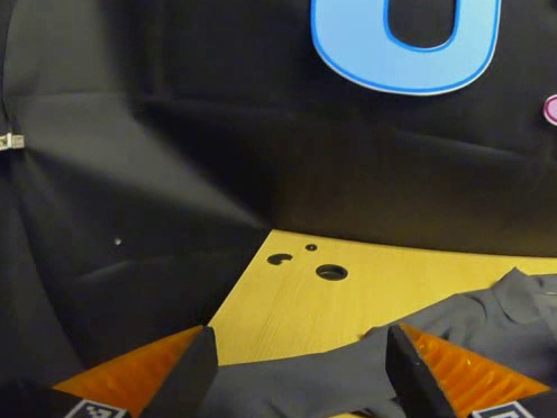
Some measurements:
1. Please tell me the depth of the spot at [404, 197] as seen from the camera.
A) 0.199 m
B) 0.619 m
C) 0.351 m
B)
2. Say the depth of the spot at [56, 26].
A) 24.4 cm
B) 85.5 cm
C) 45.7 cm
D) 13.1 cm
C)
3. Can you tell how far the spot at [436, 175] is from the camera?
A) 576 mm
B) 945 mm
A)
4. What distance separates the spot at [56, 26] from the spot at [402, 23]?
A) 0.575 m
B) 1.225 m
A)
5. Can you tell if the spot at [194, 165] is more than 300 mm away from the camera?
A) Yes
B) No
A)
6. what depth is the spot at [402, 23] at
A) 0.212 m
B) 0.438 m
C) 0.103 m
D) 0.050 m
B)
